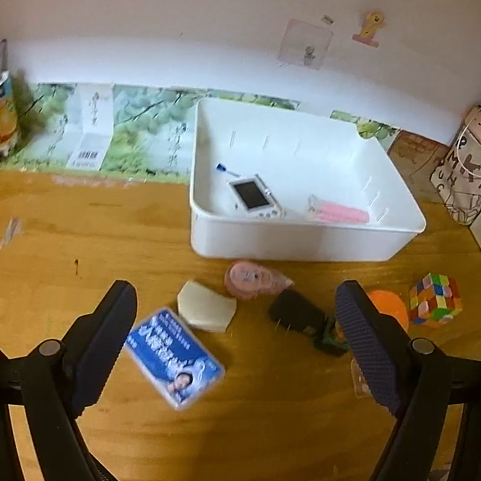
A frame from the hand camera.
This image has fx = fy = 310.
In a horizontally flipped copy of this image, which side of the pale block at 207,305 would the pink roll at 339,213 be on, left or right?
left
If this photo were printed on thin paper and viewed through the back against a light, would the dark brush at 296,312 appear to the left or right of the blue card at 175,356?
left
Would the blue-capped pen at 224,170 need a longer hook than the blue card at 175,356 to pull it in to the camera?
yes
Is it false that the pale block at 207,305 is closer to the camera than the pink roll at 339,213?
no
Suppose a person claims the pale block at 207,305 is closer to the lens than the pink roll at 339,213. Is that person right or wrong?
right
If the pink roll at 339,213 were pushed straight away from the blue card at 175,356, which way would it move from the camera's view, right or left?
right
